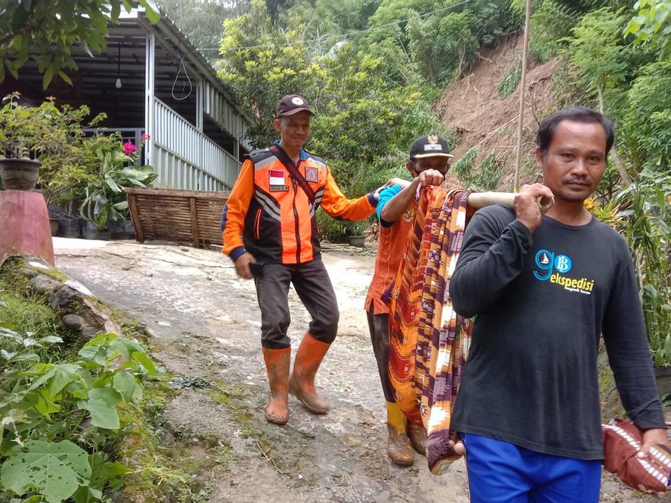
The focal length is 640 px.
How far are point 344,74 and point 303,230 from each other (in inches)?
436

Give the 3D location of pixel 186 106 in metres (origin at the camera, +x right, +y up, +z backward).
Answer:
(-3.50, 3.40, -14.96)

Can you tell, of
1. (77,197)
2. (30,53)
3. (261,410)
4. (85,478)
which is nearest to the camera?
(85,478)

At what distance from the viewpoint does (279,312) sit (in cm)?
376

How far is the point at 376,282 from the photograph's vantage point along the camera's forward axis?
3587 millimetres

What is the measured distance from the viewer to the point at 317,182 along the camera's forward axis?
4.03 meters

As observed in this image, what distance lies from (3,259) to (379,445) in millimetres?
3742

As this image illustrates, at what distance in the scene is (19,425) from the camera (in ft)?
8.28

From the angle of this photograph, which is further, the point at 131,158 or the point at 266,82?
the point at 266,82

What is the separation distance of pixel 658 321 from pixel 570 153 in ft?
8.37

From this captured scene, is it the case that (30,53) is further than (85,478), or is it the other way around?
(30,53)

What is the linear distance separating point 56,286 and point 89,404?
2.54 meters

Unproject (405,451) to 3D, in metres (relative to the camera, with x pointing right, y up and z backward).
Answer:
(0.39, -1.11, -3.54)

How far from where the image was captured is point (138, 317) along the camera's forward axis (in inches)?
207

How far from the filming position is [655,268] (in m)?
4.05

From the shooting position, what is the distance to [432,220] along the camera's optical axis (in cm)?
266

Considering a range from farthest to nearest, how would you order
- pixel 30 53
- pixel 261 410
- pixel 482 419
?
1. pixel 261 410
2. pixel 30 53
3. pixel 482 419

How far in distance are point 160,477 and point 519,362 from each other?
5.82 ft

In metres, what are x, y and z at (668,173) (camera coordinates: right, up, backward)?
(3.44, 0.81, -6.58)

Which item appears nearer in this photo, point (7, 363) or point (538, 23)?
point (7, 363)

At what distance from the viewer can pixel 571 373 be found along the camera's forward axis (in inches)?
70.9

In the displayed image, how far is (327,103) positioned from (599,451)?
13.1 meters

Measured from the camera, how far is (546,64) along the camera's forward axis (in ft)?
49.4
